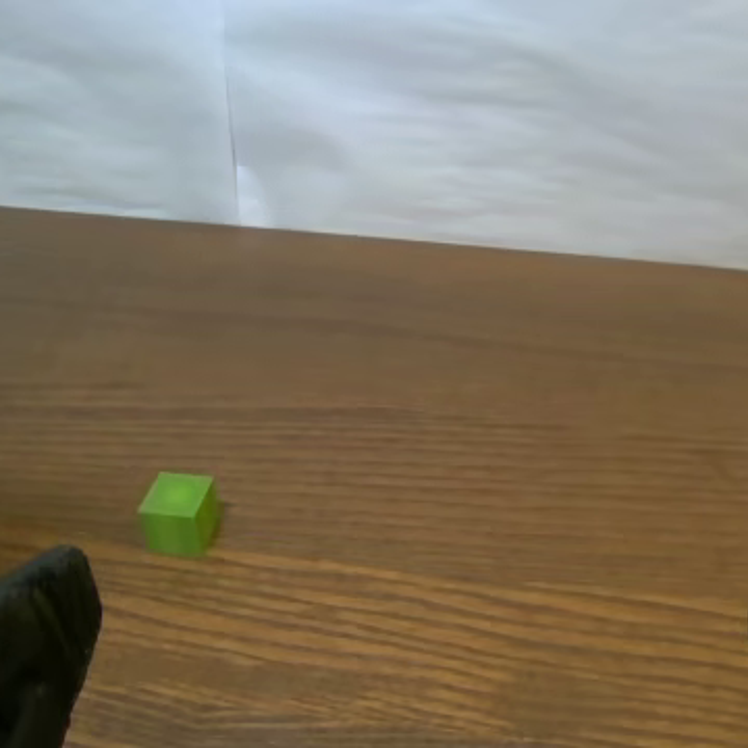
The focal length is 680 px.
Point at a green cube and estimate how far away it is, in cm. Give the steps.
Pixel: (179, 514)
Edges: (138, 511), (220, 517)
Apparent size = sqrt((220 - 138)**2 + (517 - 511)**2) = 82 px
True size ~ 3.8 cm
Depth = focal length * true size / apparent size = 680 * 3.8 / 82 = 31.5 cm
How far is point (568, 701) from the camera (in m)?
0.264
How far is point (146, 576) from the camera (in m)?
0.304
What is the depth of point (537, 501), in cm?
35.6
